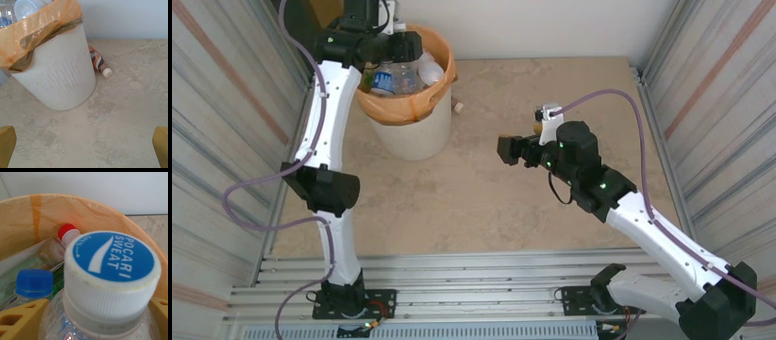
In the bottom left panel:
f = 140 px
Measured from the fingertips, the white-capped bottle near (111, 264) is 1.7 inches away.
